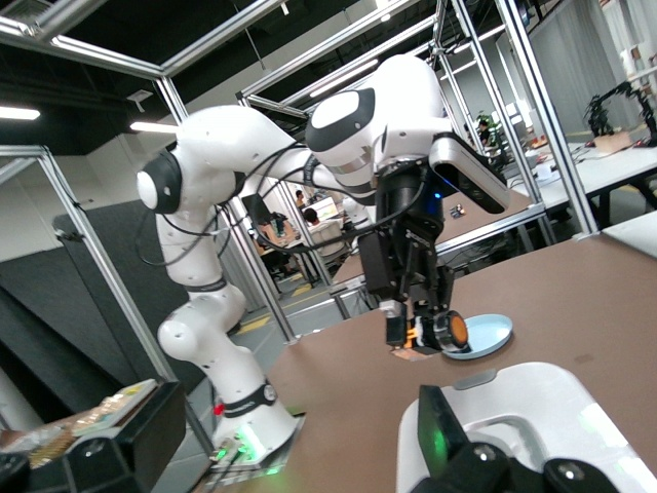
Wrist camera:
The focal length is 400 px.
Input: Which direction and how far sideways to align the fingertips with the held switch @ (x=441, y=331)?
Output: Right 14.6 cm.
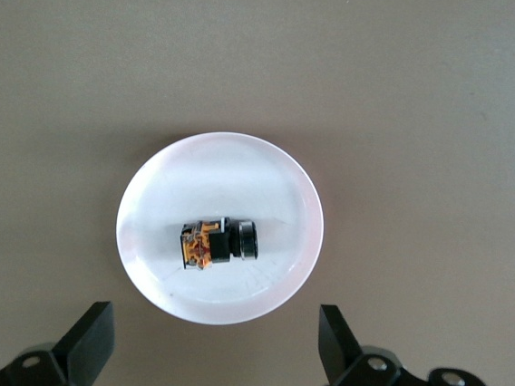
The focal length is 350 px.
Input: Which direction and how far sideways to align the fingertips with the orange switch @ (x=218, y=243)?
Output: Left 0.9 cm.
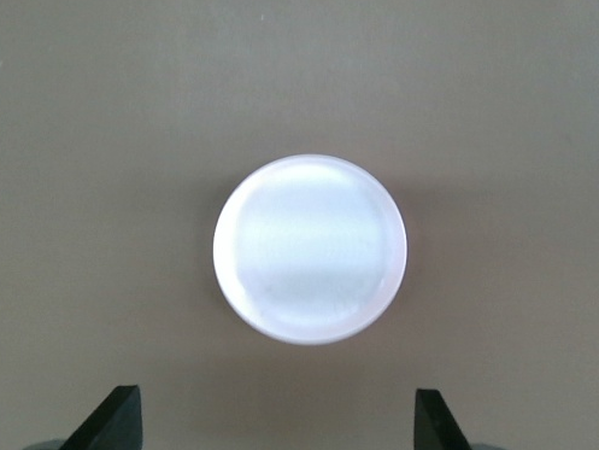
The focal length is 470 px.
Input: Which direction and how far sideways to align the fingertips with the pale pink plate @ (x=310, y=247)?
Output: Right 1.1 cm.
